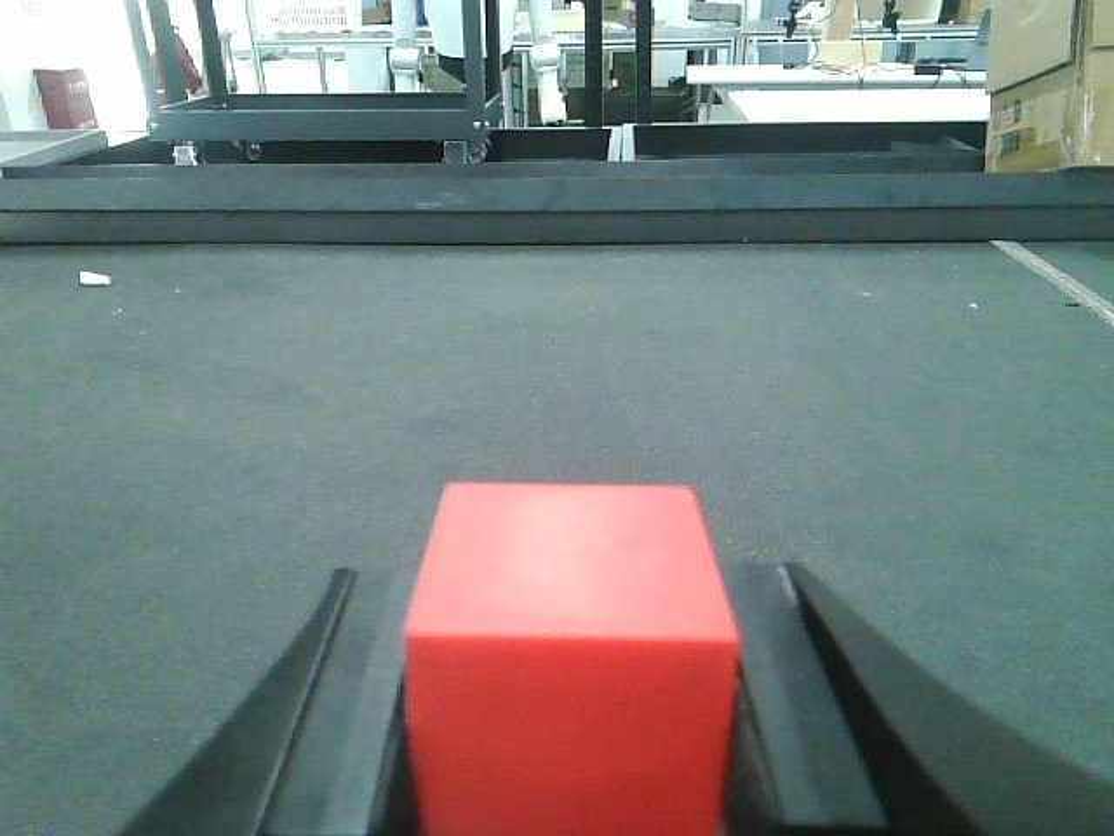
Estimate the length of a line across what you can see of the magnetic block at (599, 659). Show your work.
Physical size ≈ 3.3 cm
Edge pixels: (406, 659), (738, 659)
Size in the image = 738 - 406 = 332 px
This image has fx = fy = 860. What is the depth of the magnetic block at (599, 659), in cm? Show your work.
Depth = focal length · physical size / size in the image = 860 · 3.3 / 332 = 8.5 cm
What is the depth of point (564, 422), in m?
0.630
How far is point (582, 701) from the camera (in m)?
0.086
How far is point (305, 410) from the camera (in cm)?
65.6
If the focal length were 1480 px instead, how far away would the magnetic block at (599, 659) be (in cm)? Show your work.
Depth = focal length · physical size / size in the image = 1480 · 3.3 / 332 = 14.7 cm
